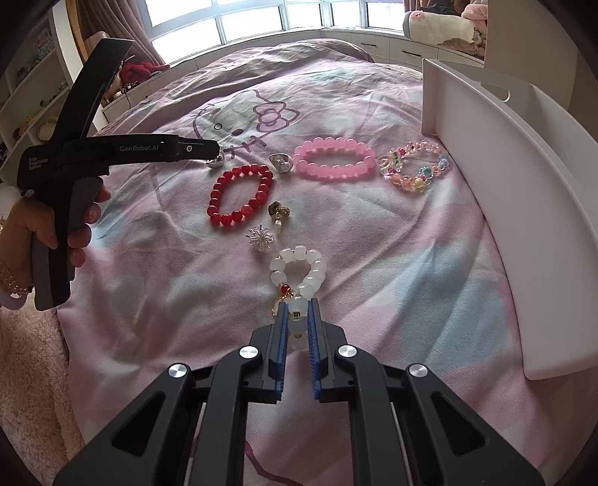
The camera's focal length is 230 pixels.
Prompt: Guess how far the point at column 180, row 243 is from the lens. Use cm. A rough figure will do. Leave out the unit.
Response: 17

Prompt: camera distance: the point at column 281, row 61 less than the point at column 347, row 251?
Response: No

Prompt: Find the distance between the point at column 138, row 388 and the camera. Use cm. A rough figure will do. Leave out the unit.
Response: 11

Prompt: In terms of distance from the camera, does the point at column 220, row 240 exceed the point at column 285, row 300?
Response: Yes

